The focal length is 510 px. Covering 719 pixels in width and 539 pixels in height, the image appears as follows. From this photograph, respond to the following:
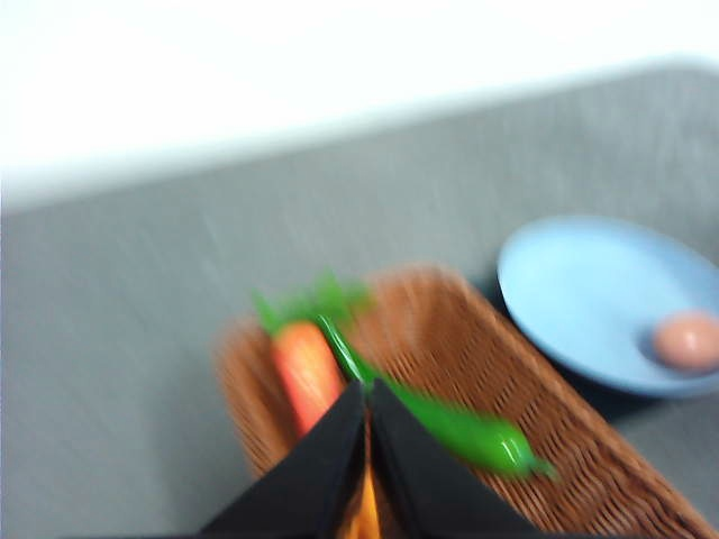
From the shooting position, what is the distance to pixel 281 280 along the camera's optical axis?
53.9cm

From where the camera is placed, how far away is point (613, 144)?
78.3 cm

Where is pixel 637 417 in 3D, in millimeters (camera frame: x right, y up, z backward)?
(201, -113, -392)

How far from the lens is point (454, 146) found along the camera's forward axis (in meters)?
0.784

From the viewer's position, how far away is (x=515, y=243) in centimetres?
58.3

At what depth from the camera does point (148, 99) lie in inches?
25.63

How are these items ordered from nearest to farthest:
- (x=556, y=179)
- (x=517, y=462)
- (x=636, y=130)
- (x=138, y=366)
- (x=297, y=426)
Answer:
(x=517, y=462) → (x=297, y=426) → (x=138, y=366) → (x=556, y=179) → (x=636, y=130)

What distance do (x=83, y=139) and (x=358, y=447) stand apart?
2.244 feet

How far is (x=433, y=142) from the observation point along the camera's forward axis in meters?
0.800

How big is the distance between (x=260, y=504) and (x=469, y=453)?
28.0 centimetres

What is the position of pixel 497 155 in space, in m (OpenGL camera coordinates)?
(0.183, 0.169, -0.761)

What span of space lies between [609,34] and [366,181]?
0.566 metres

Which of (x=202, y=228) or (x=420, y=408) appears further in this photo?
(x=202, y=228)

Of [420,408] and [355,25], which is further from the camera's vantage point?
[355,25]

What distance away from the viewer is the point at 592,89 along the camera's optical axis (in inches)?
38.19

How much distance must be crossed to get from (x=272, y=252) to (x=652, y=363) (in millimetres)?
391

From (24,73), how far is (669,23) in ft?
3.470

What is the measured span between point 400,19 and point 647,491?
0.668 m

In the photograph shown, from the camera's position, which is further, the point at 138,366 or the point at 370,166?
the point at 370,166

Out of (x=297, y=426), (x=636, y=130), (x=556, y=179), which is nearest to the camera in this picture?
(x=297, y=426)

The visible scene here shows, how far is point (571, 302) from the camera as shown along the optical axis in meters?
0.492

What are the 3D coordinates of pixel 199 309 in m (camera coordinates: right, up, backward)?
(-0.172, -0.040, -0.504)

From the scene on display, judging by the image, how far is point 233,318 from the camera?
492mm
